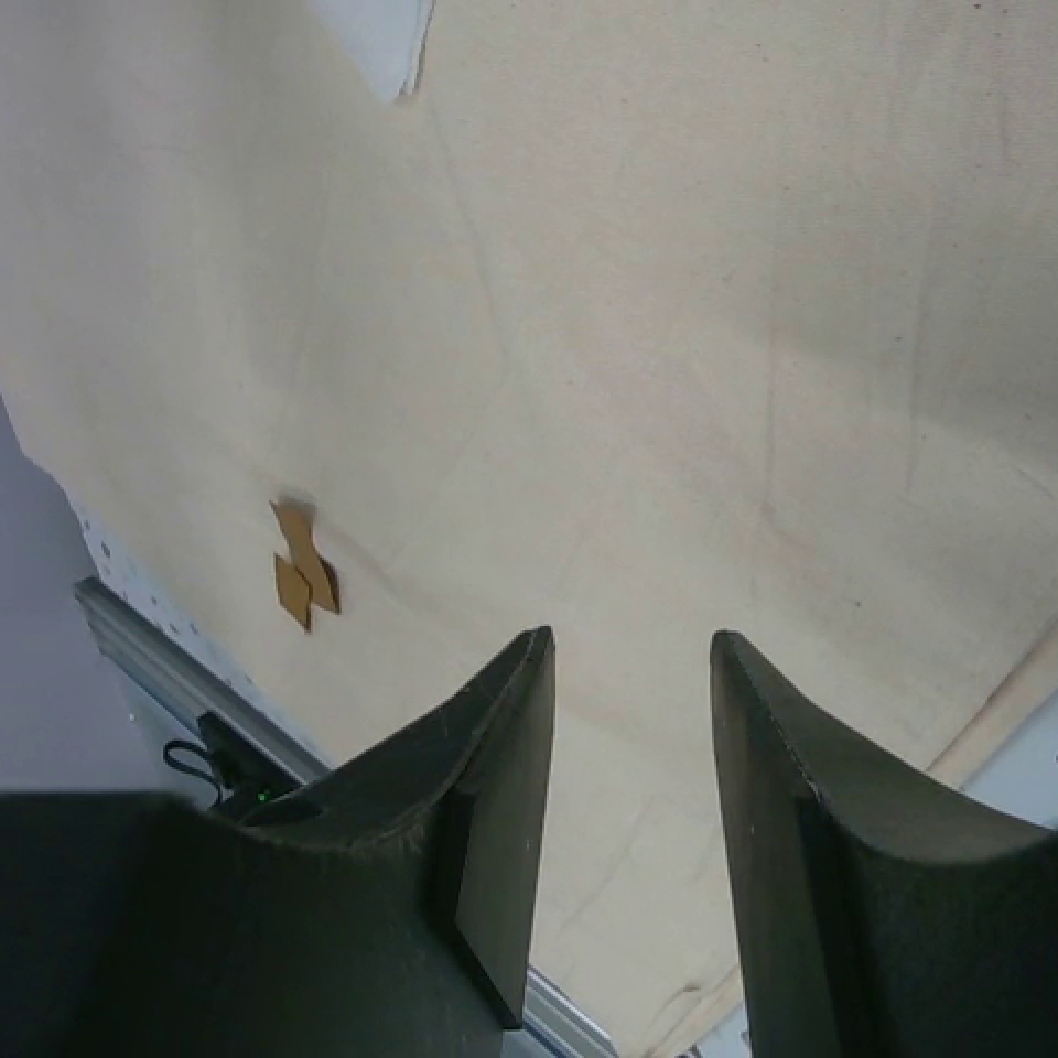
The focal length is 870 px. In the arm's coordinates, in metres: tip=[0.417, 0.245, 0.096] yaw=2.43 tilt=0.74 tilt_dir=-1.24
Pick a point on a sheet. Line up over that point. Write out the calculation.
Sheet: pixel (810, 325)
Going straight down, the gripper lands at: (841, 487)
Gap right in the image ≈ -0.011 m
Gap up in the image ≈ 0.036 m
Image right, in the arm's axes = (cos(yaw), sin(yaw)) = (cos(2.43), sin(2.43)) = (-0.757, 0.653)
Image up, in the arm's axes = (-sin(yaw), cos(yaw)) = (-0.653, -0.757)
Move = gap right × image right + gap up × image up = -0.011 × (-0.757, 0.653) + 0.036 × (-0.653, -0.757) = (-0.015, -0.034) m
Goal = tip + move = (0.417, 0.245) + (-0.015, -0.034) = (0.402, 0.211) m
Length of the move = √((-0.015)² + (-0.034)²) = 0.037 m
Lined up to begin with (within 0.02 m)? 0.037 ≥ 0.02, so no
